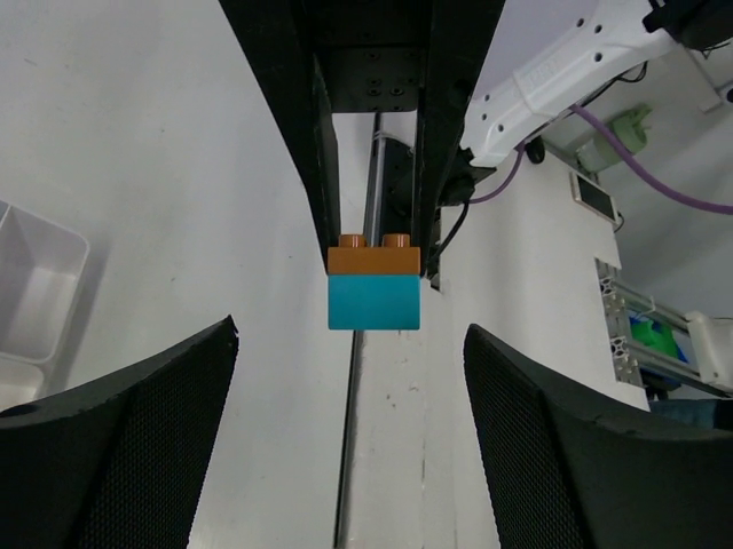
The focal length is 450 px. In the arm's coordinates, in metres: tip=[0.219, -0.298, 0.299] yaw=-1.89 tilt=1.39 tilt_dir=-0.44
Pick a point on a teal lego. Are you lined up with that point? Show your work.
Teal lego: pixel (364, 302)
Going straight down, the gripper lands at: (342, 333)
Error right in the picture ≈ 0.004 m
Error up in the picture ≈ 0.010 m
Picture right, in the arm's axes = (cos(yaw), sin(yaw)) = (cos(-1.89), sin(-1.89)) = (-0.314, -0.949)
Picture up, in the arm's axes = (-sin(yaw), cos(yaw)) = (0.949, -0.314)
Move = error right · picture right + error up · picture up = 0.004 · (-0.314, -0.949) + 0.010 · (0.949, -0.314) = (0.008, -0.007) m
Goal = tip + move = (0.219, -0.298) + (0.008, -0.007) = (0.227, -0.305) m
Length of the move = √(0.008² + (-0.007)²) = 0.011 m
Lined up (within 0.02 m)? 0.011 < 0.02, so yes
